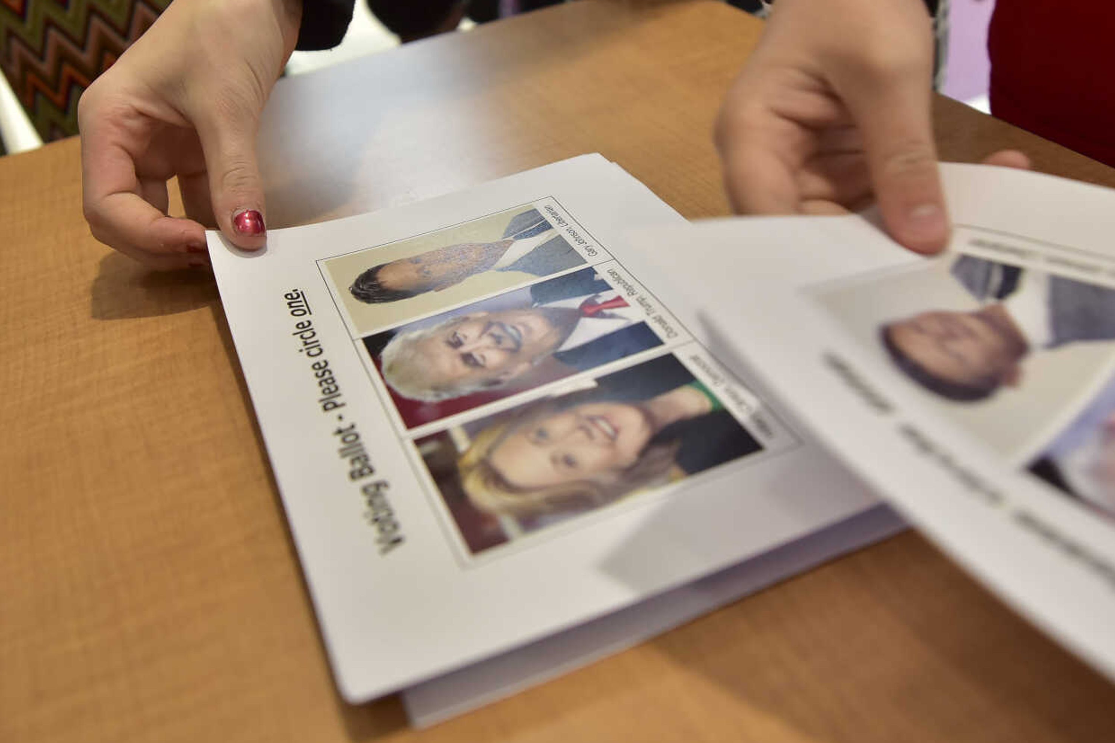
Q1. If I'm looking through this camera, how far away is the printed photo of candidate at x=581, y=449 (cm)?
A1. 51.1 cm.

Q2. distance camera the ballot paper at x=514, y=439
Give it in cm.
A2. 51.8 cm.

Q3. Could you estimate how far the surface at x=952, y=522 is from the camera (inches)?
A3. 16.0 in.

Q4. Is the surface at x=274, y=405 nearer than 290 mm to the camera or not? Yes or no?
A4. No.

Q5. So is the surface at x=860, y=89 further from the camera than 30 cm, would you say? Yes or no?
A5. Yes.

